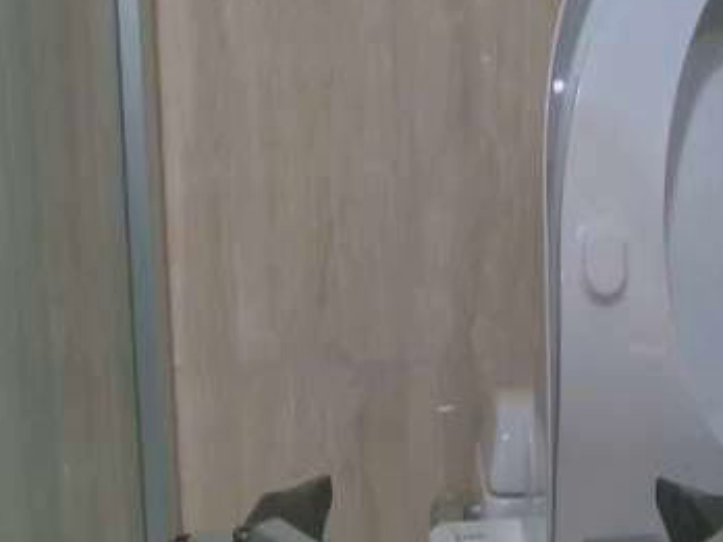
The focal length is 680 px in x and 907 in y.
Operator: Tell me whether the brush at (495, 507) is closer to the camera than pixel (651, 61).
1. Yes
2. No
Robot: 2
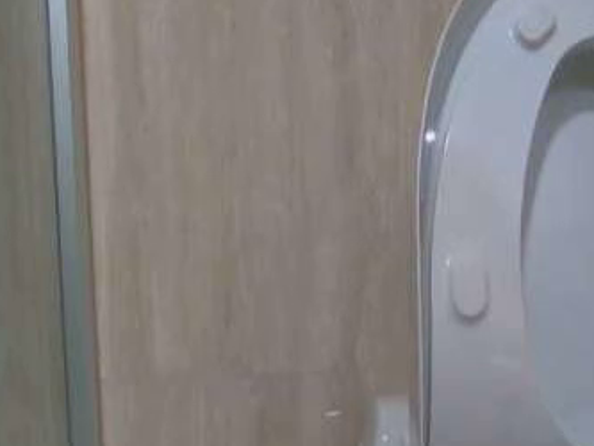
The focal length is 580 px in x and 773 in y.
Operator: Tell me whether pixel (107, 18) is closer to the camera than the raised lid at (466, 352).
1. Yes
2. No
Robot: 2
